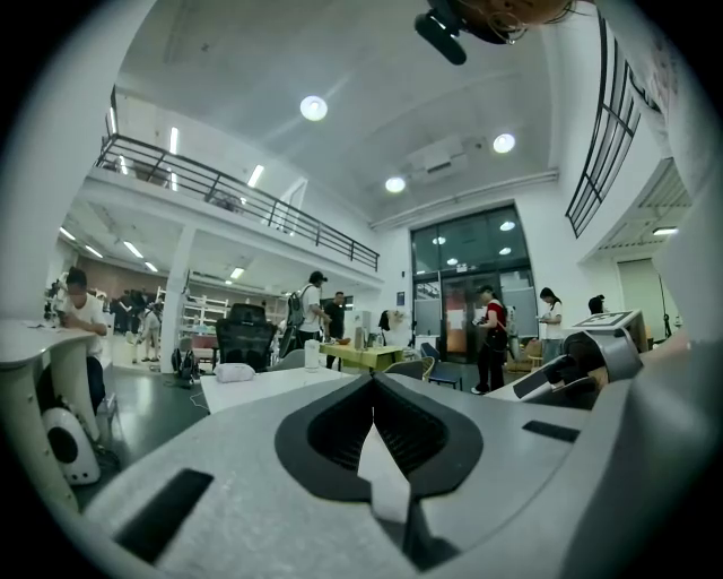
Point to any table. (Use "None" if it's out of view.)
(260,385)
